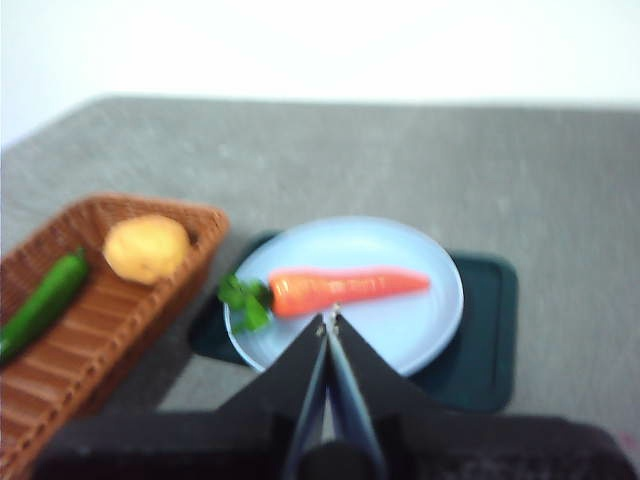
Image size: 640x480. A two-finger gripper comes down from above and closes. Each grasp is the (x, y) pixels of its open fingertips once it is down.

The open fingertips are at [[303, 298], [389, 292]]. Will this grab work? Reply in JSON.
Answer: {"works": false, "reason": "too_narrow"}

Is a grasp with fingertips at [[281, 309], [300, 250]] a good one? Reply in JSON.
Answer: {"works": false, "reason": "too_narrow"}

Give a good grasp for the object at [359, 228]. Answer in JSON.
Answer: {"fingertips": [[343, 329], [349, 265]]}

